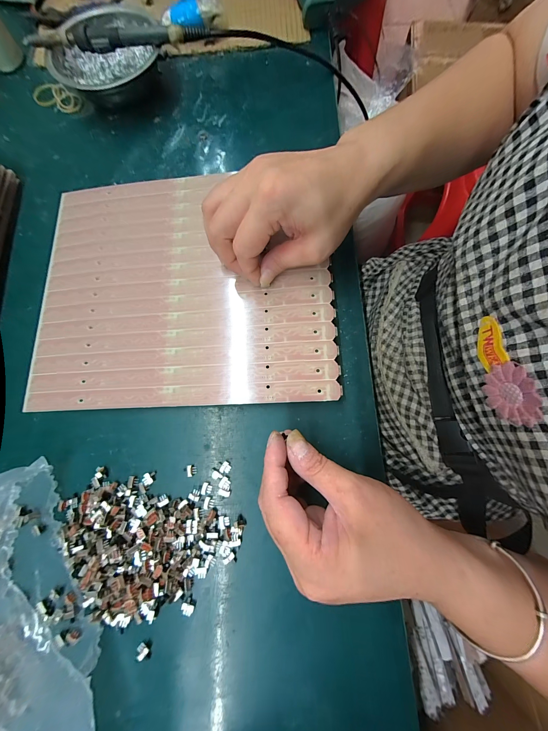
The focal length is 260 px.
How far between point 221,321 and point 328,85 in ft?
1.074

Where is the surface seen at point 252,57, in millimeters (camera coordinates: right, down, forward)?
(-28, -389, 330)

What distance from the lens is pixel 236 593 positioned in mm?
200

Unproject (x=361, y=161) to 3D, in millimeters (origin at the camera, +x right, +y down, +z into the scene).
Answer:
(61, -143, 182)

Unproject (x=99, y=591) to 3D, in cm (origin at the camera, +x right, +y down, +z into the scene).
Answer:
(-12.8, 16.6, 19.1)

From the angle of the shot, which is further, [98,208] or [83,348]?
[98,208]

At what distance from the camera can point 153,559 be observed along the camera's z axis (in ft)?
0.652

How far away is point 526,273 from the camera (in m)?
0.152

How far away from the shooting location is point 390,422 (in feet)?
0.991

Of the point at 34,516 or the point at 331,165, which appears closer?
the point at 331,165

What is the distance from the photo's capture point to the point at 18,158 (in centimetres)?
30.2

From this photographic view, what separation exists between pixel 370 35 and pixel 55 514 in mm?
1504

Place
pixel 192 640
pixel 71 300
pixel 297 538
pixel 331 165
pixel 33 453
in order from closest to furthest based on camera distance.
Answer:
pixel 297 538
pixel 331 165
pixel 192 640
pixel 33 453
pixel 71 300

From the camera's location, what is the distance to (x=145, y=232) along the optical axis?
265 mm

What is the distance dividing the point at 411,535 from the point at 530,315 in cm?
14.1

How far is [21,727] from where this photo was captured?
0.580ft

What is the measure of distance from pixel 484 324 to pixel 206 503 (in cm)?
24.8

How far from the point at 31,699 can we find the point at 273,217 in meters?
0.373

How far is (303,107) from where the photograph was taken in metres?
0.315

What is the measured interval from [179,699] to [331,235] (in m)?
0.353

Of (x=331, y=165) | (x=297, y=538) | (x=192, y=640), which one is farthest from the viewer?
(x=192, y=640)

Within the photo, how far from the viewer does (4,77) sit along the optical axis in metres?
0.324
